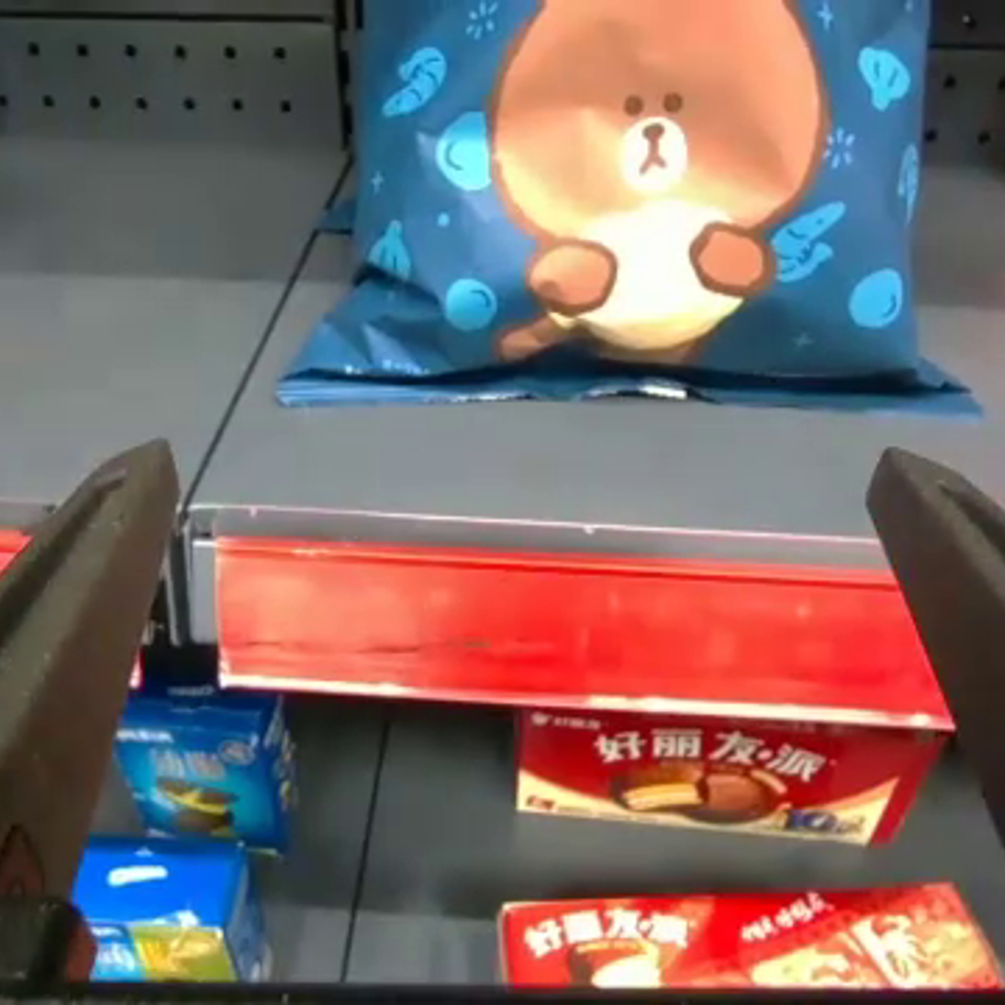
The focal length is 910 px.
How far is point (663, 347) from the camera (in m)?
0.27
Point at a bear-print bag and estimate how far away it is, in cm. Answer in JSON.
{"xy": [640, 157], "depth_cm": 23.6}
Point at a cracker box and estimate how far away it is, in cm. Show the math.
Position in the image: (794, 780)
Opposite edges: (520, 763), (916, 788)
Span in the image = √((916 - 520)² + (788 - 763)²) = 397 px
Real span ≈ 24.2 cm
Depth = focal length · real span / span in the image = 910 · 24.2 / 397 = 55.5 cm
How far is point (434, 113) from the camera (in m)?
0.24
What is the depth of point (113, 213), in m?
0.40
